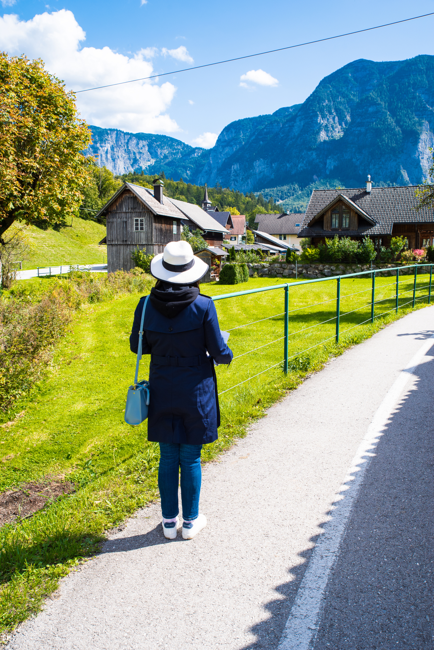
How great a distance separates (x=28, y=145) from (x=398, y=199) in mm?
34042

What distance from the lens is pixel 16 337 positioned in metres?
9.86

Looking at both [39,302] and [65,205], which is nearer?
[39,302]

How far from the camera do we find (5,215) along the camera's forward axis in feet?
74.2

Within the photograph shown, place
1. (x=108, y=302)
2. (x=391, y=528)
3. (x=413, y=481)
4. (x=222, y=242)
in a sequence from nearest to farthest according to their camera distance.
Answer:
(x=391, y=528), (x=413, y=481), (x=108, y=302), (x=222, y=242)

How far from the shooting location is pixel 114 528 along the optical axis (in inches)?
126

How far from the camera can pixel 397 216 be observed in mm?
40969

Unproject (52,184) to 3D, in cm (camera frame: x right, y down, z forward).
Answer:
(-878, -749, 2342)

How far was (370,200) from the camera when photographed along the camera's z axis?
43.9 meters

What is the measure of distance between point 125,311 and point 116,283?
4.77m

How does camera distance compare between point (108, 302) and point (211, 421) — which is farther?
point (108, 302)

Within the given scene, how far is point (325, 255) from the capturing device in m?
36.8

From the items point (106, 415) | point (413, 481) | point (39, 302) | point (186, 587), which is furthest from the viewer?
point (39, 302)

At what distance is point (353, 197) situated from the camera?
45062mm

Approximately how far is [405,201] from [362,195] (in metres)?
4.32

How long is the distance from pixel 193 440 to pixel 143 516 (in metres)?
0.88

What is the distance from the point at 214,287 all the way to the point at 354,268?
1163 cm

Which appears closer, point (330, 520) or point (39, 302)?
point (330, 520)

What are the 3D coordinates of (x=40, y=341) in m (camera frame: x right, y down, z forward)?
(-4.28, 0.40, 10.65)

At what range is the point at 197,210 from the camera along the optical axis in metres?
56.5

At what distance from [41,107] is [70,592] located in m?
26.5

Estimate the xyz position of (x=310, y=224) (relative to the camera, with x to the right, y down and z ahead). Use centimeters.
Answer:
(942, -1011, 4397)

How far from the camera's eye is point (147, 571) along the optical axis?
2.72 meters
